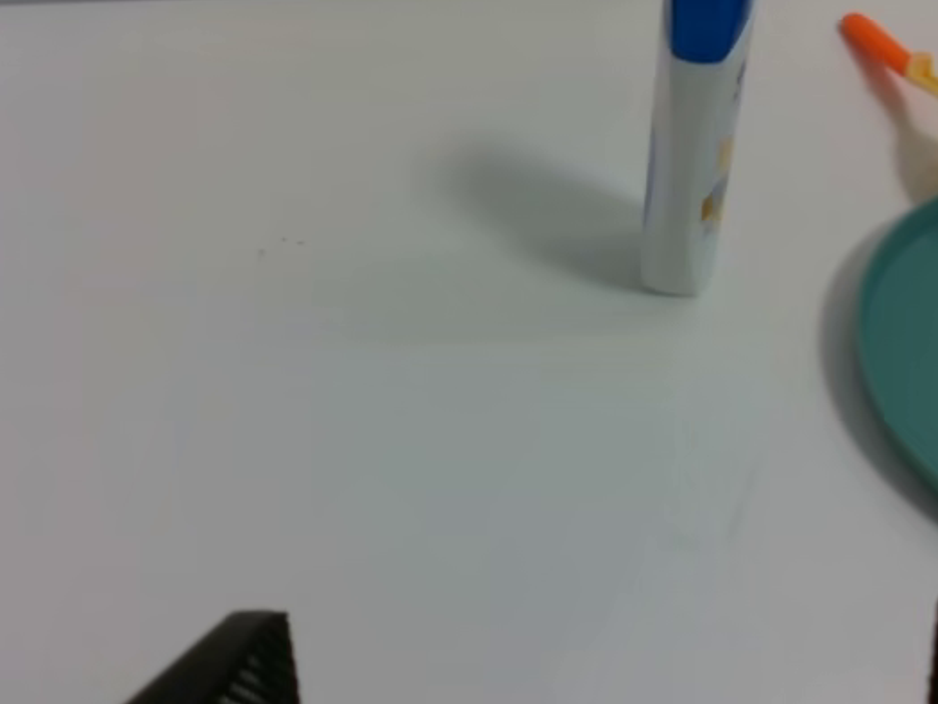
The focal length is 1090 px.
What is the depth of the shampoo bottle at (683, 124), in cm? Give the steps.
Actual size ≈ 3.1 cm
Edges: (652, 121), (735, 131)
Apparent size = √((735 − 652)² + (131 − 121)²) = 84 px
Distance = focal length × actual size / apparent size = 1090 × 3.1 / 84 = 40.2 cm
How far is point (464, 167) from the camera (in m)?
0.521
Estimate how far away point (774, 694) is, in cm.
34.8
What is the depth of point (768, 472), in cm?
40.6
